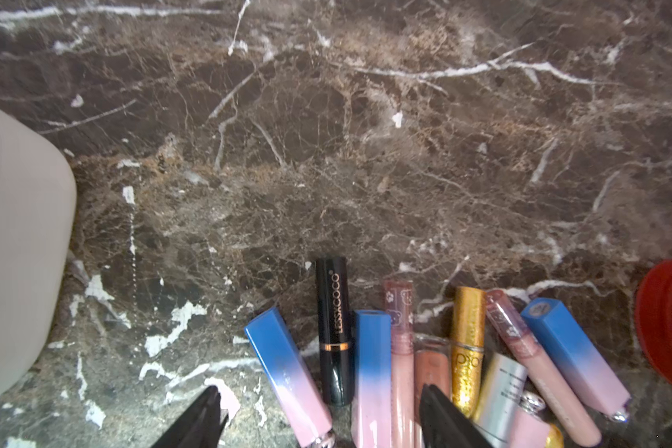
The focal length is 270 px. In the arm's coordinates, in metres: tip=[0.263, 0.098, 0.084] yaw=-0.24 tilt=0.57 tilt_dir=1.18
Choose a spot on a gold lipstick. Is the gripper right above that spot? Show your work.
Gold lipstick: at (467, 333)
Spot straight below the gripper: (310, 322)
Error right in the picture: about 0.099 m
Error up in the picture: about -0.005 m
Picture right, in the arm's axes = (cos(yaw), sin(yaw)) = (cos(-0.24), sin(-0.24)) = (0.971, -0.238)
Picture up, in the arm's axes = (-sin(yaw), cos(yaw)) = (0.238, 0.971)
Move = error right * picture right + error up * picture up = 0.099 * (0.971, -0.238) + (-0.005) * (0.238, 0.971) = (0.095, -0.028) m
Goal = tip + move = (0.263, 0.098) + (0.095, -0.028) = (0.358, 0.070) m
Distance to move = sqrt(0.095^2 + (-0.028)^2) = 0.099 m
Lined up (within 0.02 m)? 0.099 >= 0.02, so no
